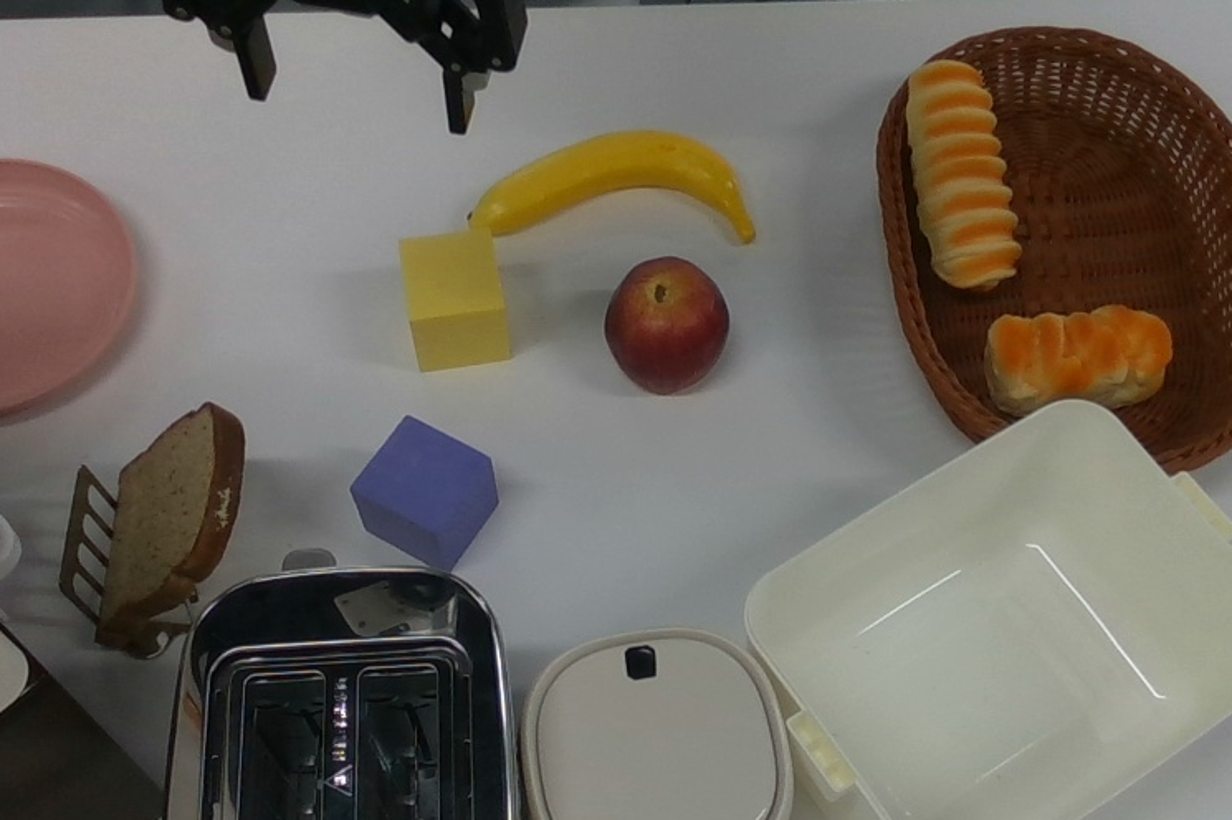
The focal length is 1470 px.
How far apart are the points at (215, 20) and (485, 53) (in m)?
0.118
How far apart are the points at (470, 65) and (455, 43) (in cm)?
1.1
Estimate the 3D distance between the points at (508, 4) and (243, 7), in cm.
11.0
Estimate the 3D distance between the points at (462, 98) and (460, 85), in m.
0.009
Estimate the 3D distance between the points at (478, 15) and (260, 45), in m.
0.119
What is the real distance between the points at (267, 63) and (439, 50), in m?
0.097
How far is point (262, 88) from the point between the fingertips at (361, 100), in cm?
4.4
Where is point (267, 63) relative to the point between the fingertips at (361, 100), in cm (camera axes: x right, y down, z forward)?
-4.1, -1.5, -0.6
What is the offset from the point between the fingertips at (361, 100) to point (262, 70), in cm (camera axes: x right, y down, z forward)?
-4.2, -1.0, -1.1
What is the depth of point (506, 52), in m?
0.615
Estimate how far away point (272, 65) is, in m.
0.673
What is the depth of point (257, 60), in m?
0.654
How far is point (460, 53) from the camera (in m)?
0.622
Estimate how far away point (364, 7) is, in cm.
60.8
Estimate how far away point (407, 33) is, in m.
0.609
